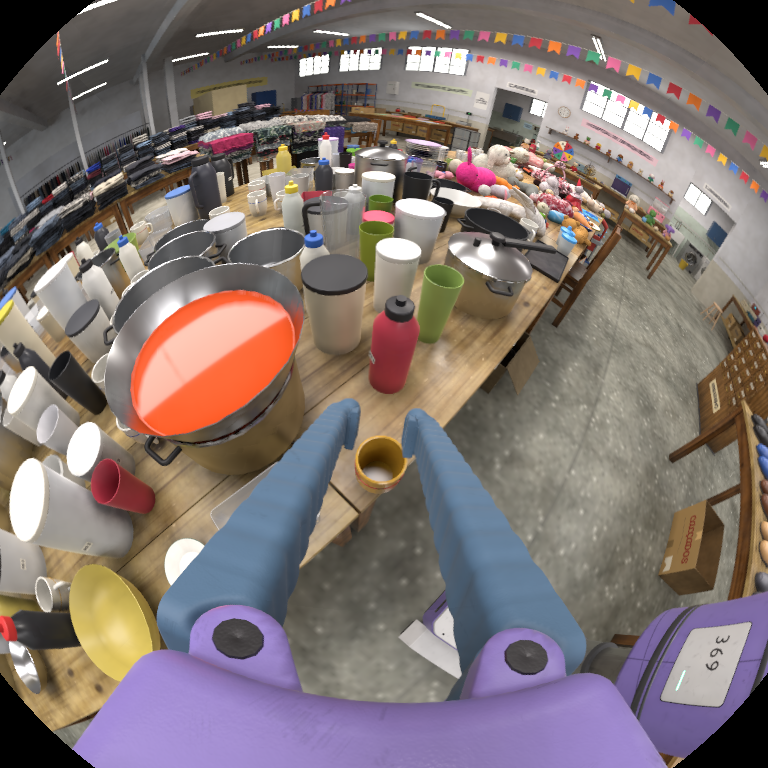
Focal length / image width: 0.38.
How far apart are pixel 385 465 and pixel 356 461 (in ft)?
0.343

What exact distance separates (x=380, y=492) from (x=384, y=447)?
0.237 ft

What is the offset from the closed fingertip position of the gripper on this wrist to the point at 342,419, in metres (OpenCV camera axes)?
(-0.032, -0.015, -0.058)

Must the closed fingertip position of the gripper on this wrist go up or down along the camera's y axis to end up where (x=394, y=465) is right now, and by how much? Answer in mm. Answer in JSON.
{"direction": "down", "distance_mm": 92}

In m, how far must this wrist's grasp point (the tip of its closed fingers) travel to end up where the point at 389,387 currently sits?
0.258

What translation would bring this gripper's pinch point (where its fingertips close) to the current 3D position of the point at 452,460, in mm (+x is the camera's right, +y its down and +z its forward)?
(45, 2, -129)

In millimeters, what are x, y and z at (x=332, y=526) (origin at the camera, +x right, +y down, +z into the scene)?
(-83, 230, 425)

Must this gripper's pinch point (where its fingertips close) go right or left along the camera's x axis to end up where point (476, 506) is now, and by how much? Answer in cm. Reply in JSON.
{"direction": "right", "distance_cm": 4.2}

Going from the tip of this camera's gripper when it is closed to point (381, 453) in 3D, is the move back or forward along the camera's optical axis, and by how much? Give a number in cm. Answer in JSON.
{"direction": "forward", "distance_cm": 17.8}

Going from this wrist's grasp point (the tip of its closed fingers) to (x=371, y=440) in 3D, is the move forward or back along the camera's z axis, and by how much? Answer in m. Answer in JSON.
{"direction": "forward", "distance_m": 0.123}

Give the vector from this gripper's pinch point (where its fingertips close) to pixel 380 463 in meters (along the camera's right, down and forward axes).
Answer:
(-0.003, 0.093, 0.190)

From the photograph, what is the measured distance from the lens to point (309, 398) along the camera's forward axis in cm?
55.2

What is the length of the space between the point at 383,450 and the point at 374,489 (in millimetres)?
72

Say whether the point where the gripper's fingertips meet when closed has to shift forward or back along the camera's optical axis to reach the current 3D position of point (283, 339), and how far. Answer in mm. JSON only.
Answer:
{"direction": "forward", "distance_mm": 95}

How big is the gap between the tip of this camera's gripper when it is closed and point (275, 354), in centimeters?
18.7

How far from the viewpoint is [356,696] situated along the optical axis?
67.5cm

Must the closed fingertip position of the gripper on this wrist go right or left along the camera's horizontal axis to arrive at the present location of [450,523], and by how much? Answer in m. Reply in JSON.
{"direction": "right", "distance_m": 0.030}

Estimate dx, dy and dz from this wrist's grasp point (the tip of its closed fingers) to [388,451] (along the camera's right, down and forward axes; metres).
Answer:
(0.010, 0.064, 0.161)

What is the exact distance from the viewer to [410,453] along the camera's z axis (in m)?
0.269

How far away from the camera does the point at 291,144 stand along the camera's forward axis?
2.359 meters
